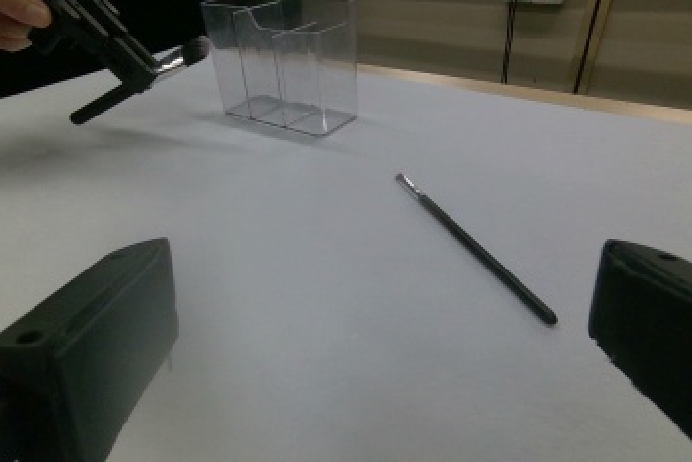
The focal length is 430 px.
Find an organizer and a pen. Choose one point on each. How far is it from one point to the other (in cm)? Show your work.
Organizer: at (282, 42), depth ≈ 33.3 cm
Pen: at (545, 312), depth ≈ 19.2 cm
Difference across the image ≈ 22.7 cm
Depth difference = 33.3 - 19.2 = 14.1 cm
Total distance = √(difference across the image² + depth difference²) = √(22.7² + 14.1²) = 26.7 cm
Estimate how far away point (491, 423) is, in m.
0.157
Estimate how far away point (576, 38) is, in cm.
129.1
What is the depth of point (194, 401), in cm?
17.1
